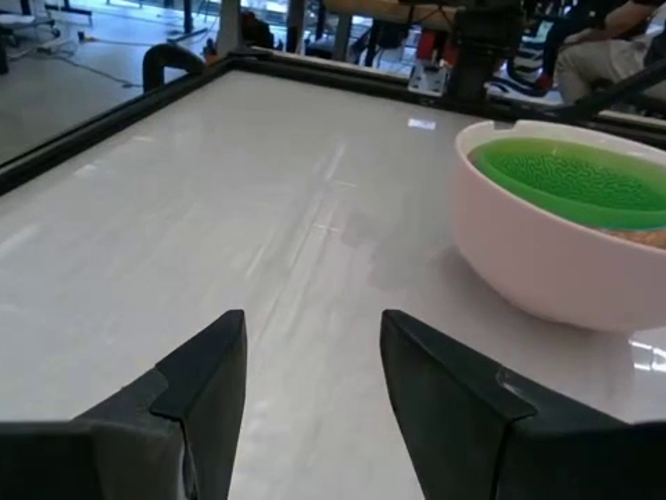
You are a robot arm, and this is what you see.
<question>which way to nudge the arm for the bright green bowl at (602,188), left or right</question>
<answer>right</answer>
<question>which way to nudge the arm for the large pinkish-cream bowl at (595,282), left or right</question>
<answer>right</answer>
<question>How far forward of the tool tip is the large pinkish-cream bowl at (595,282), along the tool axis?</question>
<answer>about 13.4 centimetres</answer>
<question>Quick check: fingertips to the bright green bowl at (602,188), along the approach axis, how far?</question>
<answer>about 22.7 centimetres</answer>
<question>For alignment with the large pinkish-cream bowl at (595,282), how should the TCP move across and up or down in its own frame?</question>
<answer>right: 17.1 centimetres, down: 4.5 centimetres</answer>
